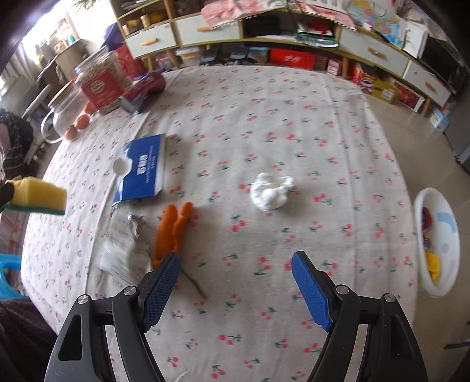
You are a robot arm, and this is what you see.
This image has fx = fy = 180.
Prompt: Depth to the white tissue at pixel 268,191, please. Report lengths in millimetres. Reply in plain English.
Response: Along the camera's viewing axis, the white tissue at pixel 268,191 is 165 millimetres out.

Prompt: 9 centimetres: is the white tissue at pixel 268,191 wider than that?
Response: no

